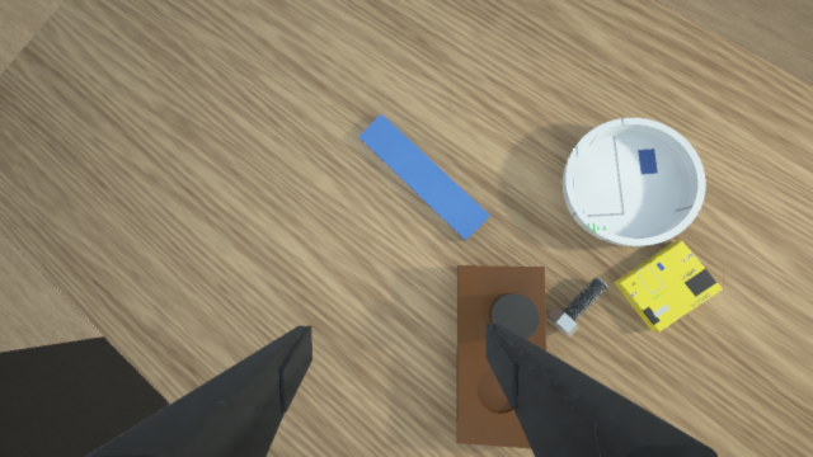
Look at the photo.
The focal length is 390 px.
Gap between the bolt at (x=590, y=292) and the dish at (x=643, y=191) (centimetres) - 2.7 centimetres
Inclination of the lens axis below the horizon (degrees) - 79 deg
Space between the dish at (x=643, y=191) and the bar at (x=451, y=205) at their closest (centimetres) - 5.7 centimetres
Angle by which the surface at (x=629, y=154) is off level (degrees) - 0 deg
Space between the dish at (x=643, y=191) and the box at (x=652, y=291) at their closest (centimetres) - 0.8 centimetres
